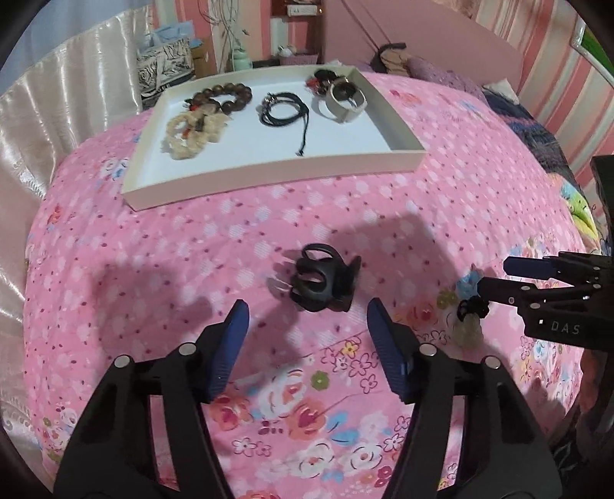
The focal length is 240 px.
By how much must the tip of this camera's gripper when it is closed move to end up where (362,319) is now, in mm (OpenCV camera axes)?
(45, 25, 50)

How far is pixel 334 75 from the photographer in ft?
1.057

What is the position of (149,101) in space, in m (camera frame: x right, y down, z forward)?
(-0.553, -0.507, 0.585)

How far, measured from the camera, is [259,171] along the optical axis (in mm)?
211

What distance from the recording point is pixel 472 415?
0.049 meters

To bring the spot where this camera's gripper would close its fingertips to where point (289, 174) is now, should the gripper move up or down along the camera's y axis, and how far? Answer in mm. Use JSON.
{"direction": "up", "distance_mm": 104}

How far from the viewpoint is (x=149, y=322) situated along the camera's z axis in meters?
0.166

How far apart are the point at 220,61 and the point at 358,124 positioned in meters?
1.101

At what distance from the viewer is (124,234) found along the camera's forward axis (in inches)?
7.75

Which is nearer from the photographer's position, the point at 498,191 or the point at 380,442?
the point at 380,442

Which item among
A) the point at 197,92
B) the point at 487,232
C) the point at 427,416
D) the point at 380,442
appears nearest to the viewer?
the point at 427,416

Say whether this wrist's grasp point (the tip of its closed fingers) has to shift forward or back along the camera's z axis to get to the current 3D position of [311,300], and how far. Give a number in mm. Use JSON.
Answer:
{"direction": "forward", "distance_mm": 28}

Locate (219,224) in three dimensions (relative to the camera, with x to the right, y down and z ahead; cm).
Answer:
(-8.2, -1.9, 21.3)

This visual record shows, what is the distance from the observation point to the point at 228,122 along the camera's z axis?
0.922 ft

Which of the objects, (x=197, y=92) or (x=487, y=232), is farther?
(x=197, y=92)

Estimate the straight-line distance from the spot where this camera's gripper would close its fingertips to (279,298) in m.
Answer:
0.060

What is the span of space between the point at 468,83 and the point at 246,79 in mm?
1172

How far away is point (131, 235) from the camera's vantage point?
0.655 feet

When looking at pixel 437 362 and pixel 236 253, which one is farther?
pixel 236 253

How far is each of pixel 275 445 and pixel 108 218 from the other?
0.908ft

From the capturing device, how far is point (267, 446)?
130mm

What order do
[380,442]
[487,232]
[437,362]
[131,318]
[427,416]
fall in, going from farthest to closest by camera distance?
[487,232], [131,318], [380,442], [437,362], [427,416]

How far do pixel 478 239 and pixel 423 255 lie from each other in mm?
88

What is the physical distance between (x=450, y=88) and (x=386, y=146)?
0.404m

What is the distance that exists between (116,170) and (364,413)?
38.2 cm

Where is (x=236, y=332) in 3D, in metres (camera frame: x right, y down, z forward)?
(-0.031, 0.039, 0.097)

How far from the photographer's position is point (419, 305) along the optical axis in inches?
7.33
